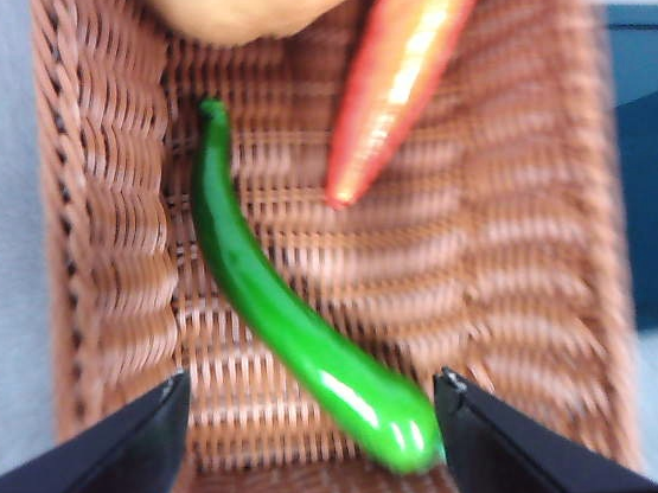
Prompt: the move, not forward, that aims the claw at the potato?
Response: 2.5 centimetres left; 9.3 centimetres up.

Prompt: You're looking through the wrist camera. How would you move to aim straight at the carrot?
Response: 3.1 centimetres right; 6.6 centimetres up.

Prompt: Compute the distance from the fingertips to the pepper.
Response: Roughly 6.6 centimetres.

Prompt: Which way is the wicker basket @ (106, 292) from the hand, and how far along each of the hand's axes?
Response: 6.3 centimetres left; 1.0 centimetres up; 3.8 centimetres forward.

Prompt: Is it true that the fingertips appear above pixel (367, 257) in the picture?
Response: No.

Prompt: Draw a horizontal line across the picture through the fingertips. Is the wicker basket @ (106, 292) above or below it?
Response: Above.

